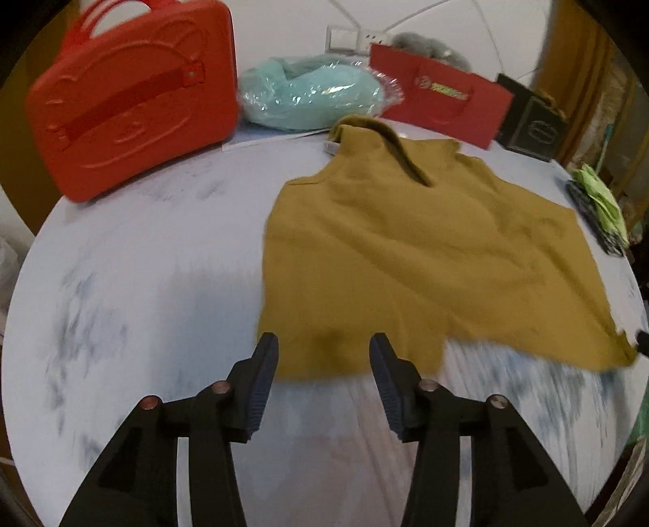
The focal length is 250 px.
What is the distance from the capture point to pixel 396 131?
37.9cm

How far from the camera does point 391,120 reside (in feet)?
1.304

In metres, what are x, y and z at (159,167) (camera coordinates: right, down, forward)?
(-0.248, -0.166, 0.300)

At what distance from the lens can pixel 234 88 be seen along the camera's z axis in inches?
9.71

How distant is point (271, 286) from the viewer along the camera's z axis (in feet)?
0.647

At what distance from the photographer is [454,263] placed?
0.222m

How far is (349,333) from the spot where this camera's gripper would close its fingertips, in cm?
5.6

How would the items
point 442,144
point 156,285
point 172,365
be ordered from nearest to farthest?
point 172,365 < point 156,285 < point 442,144

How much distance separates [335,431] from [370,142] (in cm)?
31.9

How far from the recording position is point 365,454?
145 mm

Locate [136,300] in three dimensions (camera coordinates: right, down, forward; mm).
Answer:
(-181, 25, 195)

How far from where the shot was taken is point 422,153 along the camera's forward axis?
30.7 centimetres

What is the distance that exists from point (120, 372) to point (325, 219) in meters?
0.240

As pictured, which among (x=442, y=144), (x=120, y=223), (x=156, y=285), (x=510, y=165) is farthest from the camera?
(x=510, y=165)

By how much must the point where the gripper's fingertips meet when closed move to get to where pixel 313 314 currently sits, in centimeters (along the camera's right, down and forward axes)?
(-0.6, -0.6, 5.5)

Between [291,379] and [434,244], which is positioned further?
[434,244]

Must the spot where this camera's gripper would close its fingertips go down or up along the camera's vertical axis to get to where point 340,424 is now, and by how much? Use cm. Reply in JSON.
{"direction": "down", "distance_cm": 7.2}

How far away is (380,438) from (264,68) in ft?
1.517

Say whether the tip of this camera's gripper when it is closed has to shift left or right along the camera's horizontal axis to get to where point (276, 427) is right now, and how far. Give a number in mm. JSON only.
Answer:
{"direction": "left", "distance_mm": 32}

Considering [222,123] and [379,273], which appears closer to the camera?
[379,273]

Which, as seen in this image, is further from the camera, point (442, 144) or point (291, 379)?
point (442, 144)

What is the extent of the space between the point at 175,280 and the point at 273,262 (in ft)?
0.326

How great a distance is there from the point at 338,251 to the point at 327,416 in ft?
0.435

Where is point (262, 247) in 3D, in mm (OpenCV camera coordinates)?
(-55, -26, 231)

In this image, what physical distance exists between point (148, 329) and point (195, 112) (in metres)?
0.260

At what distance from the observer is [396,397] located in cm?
7.8

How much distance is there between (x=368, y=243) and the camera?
0.216 metres
